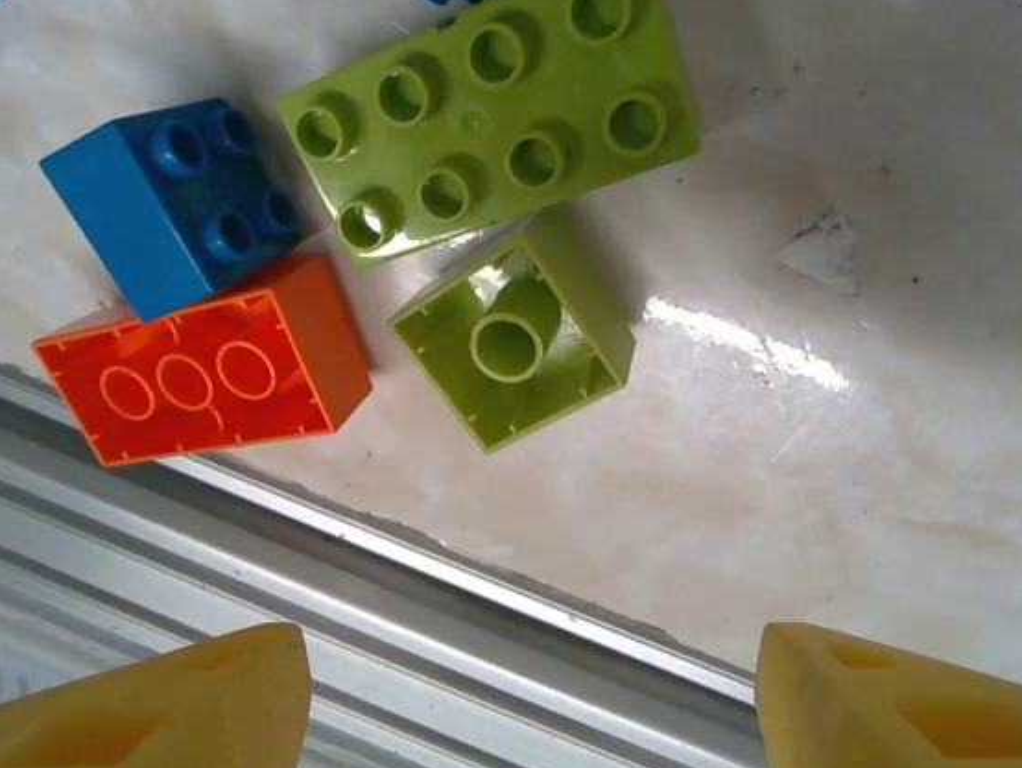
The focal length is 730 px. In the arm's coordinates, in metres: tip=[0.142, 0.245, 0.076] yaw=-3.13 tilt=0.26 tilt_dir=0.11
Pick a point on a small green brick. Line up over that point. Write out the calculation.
Small green brick: at (513, 344)
Where the gripper would land: (614, 404)
Offset right in the picture ≈ -0.017 m
Offset up in the picture ≈ 0.020 m
Picture right, in the arm's axes = (cos(yaw), sin(yaw)) = (cos(-3.13), sin(-3.13)) = (-1.000, -0.012)
Picture up, in the arm's axes = (-sin(yaw), cos(yaw)) = (0.012, -1.000)
Move = offset right × picture right + offset up × picture up = -0.017 × (-1.000, -0.012) + 0.020 × (0.012, -1.000) = (0.017, -0.020) m
New position = tip + move = (0.142, 0.245) + (0.017, -0.020) = (0.159, 0.225) m
Distance to move = √(0.017² + (-0.020)²) = 0.026 m
Lined up to begin with (within 0.02 m)? 0.026 ≥ 0.02, so no
